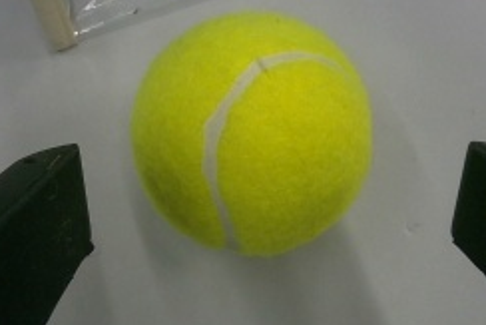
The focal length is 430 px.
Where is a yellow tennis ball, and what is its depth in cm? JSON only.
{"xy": [251, 128], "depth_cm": 9.2}
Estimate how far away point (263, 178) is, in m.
0.093
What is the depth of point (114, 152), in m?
0.155
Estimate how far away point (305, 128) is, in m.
0.093
